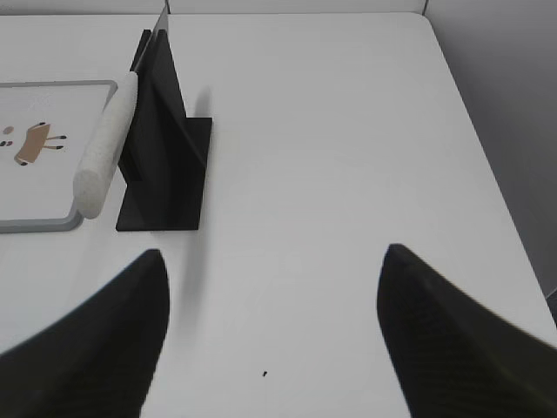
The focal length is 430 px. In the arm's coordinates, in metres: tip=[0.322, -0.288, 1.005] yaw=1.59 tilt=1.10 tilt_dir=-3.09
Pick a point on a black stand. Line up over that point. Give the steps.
Black stand: pixel (163, 160)
Going straight down, the gripper lands: below the image
Offset right in the image: about -0.111 m
Offset up in the image: about 0.217 m
Image right, in the arm's axes = (cos(yaw), sin(yaw)) = (cos(1.59), sin(1.59)) = (-0.019, 1.000)
Image up, in the arm's axes = (-sin(yaw), cos(yaw)) = (-1.000, -0.019)
Move = offset right * image right + offset up * image up = -0.111 * (-0.019, 1.000) + 0.217 * (-1.000, -0.019) = (-0.215, -0.115) m
Goal = tip + move = (0.322, -0.288) + (-0.215, -0.115) = (0.107, -0.403) m
Distance to move = sqrt((-0.215)^2 + (-0.115)^2) = 0.244 m
Lined up already (within 0.02 m)? 0.244 >= 0.02, so no
